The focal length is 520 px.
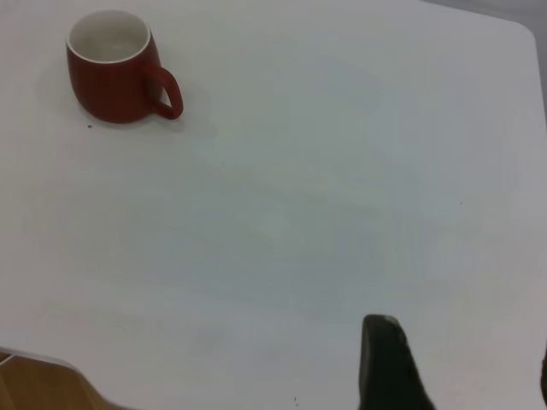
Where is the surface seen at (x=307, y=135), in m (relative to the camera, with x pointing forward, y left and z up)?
(0.598, -0.044, 0.086)

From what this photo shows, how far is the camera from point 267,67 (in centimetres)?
64.7

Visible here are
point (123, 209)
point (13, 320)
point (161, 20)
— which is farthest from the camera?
point (161, 20)

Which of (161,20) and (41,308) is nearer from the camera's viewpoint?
(41,308)

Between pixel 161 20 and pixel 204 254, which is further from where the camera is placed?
pixel 161 20

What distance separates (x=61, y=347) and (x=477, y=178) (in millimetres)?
462

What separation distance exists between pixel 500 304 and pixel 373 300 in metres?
0.125

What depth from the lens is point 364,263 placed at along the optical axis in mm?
522

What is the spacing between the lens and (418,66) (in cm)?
67.1

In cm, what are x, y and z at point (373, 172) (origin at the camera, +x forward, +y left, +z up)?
(58.0, -11.6, 4.1)

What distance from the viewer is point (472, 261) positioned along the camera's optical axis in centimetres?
53.4

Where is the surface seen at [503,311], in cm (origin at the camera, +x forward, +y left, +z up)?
(50.9, -22.8, -9.9)

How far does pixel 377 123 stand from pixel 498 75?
190mm

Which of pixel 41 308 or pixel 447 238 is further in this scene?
pixel 447 238

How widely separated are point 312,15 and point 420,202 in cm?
30.6

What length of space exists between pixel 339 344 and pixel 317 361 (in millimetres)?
27

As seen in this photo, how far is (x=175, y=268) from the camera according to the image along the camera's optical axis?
0.501 metres

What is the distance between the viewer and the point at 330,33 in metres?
0.688

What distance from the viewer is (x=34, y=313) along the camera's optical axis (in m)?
0.468

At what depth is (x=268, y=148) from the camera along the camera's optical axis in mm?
584

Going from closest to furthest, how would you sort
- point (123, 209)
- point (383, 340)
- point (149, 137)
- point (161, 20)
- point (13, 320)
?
point (383, 340)
point (13, 320)
point (123, 209)
point (149, 137)
point (161, 20)

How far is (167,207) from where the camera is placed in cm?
53.5

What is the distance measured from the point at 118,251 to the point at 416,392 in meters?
0.447
